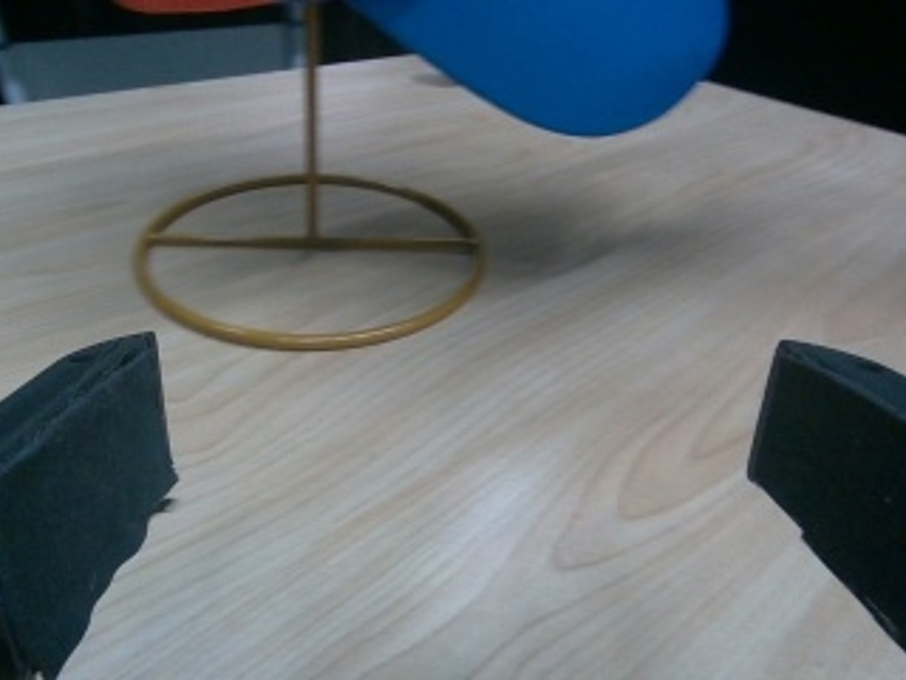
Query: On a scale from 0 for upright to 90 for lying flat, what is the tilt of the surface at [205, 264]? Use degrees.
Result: 90
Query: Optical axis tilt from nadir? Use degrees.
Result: 54
